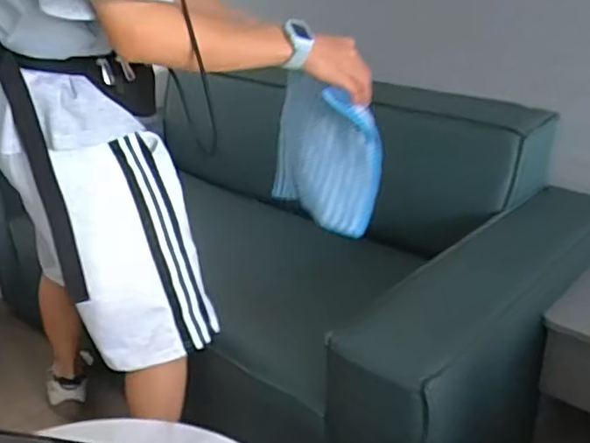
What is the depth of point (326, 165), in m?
0.958
